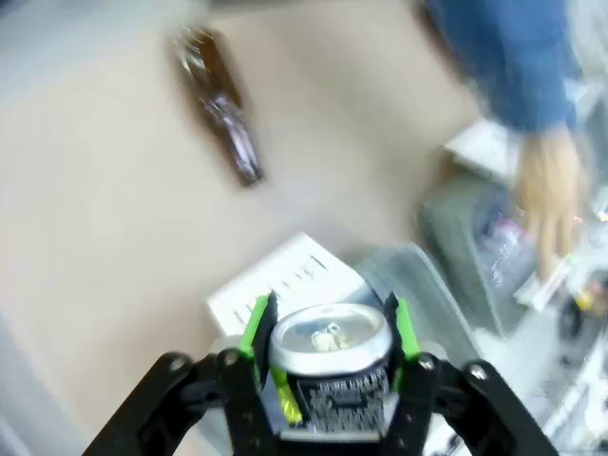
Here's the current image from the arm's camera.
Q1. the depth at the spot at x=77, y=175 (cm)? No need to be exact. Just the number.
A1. 29

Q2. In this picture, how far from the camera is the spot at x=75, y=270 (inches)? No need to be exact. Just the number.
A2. 11

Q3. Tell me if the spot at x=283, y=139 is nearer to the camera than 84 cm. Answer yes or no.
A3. yes

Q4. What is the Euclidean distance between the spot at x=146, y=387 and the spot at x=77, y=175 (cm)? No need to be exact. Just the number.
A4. 28

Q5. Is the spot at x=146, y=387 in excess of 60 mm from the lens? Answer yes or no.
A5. yes

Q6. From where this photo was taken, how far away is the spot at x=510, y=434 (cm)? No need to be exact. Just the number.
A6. 7

